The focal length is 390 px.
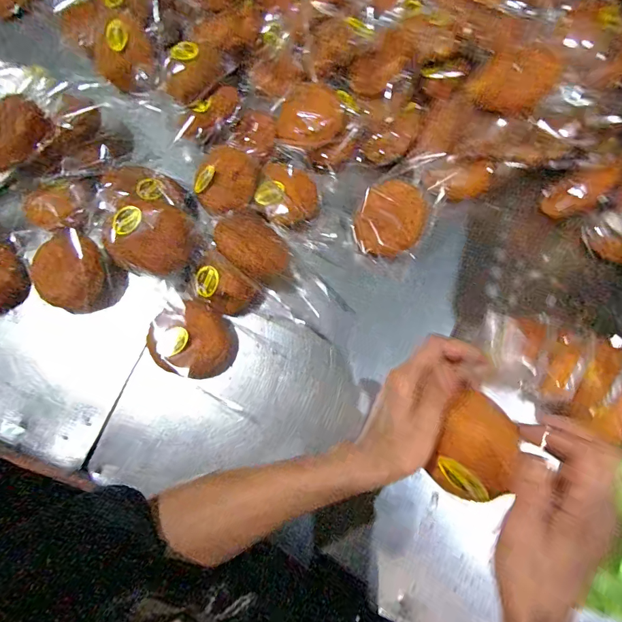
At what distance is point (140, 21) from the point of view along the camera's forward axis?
573 millimetres

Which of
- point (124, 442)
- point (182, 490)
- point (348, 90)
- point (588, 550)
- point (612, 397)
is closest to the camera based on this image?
point (588, 550)

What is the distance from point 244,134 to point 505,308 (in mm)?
434

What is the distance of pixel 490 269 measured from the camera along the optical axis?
53.9 centimetres

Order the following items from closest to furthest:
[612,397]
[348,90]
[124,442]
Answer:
[612,397] → [124,442] → [348,90]

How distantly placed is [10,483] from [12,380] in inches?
5.05

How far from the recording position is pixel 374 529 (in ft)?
1.481

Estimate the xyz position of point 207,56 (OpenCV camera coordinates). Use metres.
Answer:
(-0.139, -0.344, 0.520)

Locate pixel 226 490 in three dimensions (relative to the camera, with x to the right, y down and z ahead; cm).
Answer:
(-7.3, 15.7, 33.7)

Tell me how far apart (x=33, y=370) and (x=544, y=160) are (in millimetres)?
720

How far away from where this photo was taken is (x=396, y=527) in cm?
45.4

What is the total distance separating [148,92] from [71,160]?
150 millimetres

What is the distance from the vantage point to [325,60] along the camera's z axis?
20.91 inches

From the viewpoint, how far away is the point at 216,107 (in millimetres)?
521

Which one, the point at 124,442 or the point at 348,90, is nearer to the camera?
the point at 124,442

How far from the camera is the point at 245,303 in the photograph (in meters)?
0.502

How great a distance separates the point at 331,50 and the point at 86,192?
1.289ft

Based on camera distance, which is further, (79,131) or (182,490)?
(79,131)

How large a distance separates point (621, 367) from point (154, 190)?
58.9 cm

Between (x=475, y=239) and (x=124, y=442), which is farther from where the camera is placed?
(x=475, y=239)

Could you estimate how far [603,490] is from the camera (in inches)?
9.59

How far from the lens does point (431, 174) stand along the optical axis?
1.639 feet

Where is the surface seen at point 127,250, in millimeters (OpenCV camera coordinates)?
(-228, -76, 479)
